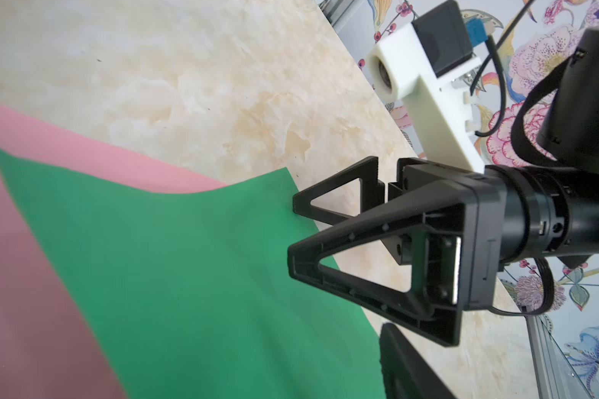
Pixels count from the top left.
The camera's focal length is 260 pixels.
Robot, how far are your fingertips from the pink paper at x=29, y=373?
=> 10.3 centimeters
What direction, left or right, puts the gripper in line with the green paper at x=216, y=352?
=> left
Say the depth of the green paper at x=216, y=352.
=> 7.9 centimeters
